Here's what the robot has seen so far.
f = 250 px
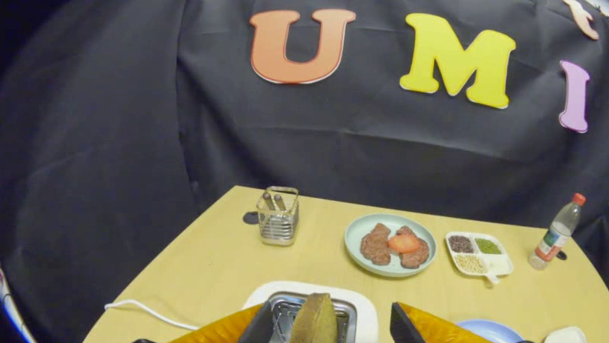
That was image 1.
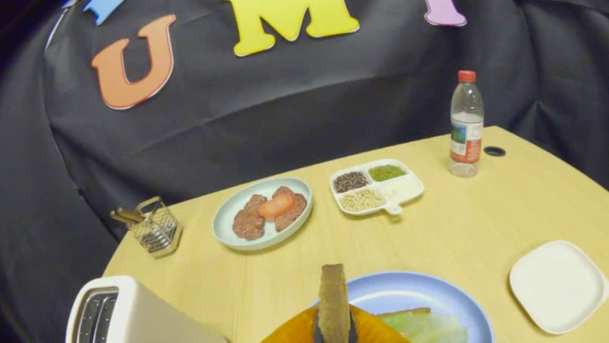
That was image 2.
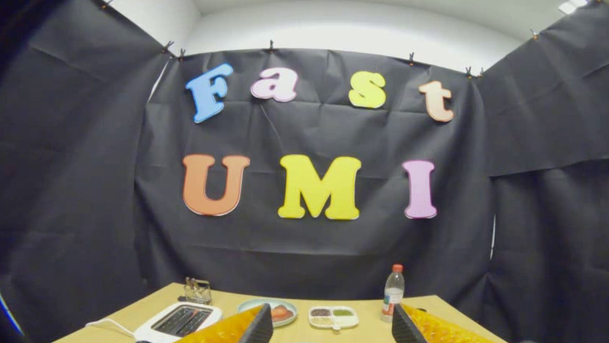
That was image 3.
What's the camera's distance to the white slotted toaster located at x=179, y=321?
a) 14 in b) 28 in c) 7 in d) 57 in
a) 14 in

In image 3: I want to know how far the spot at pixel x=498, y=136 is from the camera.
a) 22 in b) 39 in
b) 39 in

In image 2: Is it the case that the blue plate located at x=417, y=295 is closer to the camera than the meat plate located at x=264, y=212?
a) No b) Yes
b) Yes

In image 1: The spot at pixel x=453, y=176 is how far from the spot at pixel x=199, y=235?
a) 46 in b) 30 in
b) 30 in

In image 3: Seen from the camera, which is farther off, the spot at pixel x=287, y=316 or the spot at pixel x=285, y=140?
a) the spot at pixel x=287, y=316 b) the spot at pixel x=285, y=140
b) the spot at pixel x=285, y=140

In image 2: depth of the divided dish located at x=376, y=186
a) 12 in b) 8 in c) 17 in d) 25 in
c) 17 in

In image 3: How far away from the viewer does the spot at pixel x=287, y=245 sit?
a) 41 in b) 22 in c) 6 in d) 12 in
a) 41 in

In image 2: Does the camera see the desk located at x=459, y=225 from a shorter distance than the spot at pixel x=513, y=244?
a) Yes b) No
b) No

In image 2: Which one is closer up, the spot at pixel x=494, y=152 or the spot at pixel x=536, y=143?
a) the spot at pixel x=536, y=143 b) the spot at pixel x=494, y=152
b) the spot at pixel x=494, y=152

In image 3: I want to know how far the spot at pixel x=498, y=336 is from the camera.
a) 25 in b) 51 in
a) 25 in

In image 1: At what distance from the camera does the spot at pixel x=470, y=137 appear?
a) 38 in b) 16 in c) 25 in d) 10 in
c) 25 in

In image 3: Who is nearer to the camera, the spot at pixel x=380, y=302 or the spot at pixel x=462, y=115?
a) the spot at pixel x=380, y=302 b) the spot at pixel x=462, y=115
a) the spot at pixel x=380, y=302

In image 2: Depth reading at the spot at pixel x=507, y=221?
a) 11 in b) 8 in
a) 11 in

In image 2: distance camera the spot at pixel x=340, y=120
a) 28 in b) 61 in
a) 28 in

